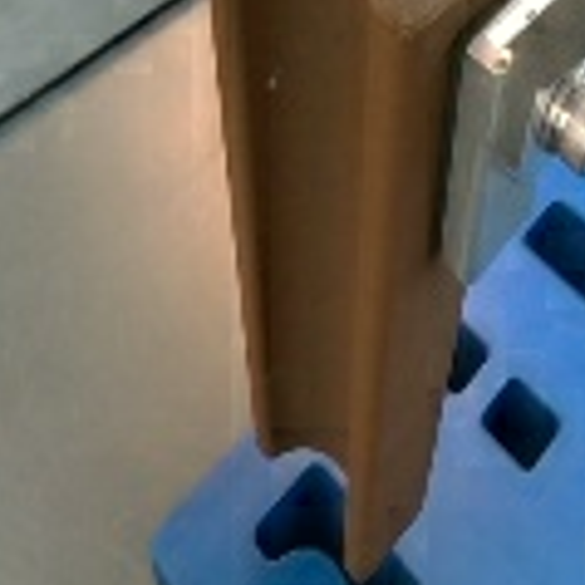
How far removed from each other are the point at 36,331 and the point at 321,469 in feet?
0.509

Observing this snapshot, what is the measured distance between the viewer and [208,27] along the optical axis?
0.452 meters

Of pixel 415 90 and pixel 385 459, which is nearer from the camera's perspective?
pixel 415 90

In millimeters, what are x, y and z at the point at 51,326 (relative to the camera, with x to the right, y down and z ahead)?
(-109, 12, 354)

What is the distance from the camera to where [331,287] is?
0.559 feet

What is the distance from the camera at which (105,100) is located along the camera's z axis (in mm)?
423

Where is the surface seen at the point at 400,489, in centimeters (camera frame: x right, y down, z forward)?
(2.7, 3.7, 19.0)

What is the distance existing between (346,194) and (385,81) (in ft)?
0.159

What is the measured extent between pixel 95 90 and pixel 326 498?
0.781 feet

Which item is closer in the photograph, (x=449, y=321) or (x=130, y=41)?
(x=449, y=321)

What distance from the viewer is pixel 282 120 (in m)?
0.147

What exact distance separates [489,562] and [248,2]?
0.173 meters

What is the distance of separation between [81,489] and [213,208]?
0.124 metres

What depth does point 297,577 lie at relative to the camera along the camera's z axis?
0.814ft

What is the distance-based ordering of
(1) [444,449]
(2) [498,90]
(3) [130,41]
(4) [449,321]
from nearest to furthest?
1. (2) [498,90]
2. (4) [449,321]
3. (1) [444,449]
4. (3) [130,41]

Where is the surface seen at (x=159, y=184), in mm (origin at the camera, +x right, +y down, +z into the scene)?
(-67, -41, 394)

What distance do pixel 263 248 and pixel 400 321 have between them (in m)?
0.039

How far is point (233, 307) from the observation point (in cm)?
35.9

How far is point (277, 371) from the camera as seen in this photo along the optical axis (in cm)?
19.4

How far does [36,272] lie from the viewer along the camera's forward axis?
0.369m

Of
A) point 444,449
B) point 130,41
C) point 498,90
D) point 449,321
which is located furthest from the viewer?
point 130,41

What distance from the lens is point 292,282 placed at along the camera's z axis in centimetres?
17.3
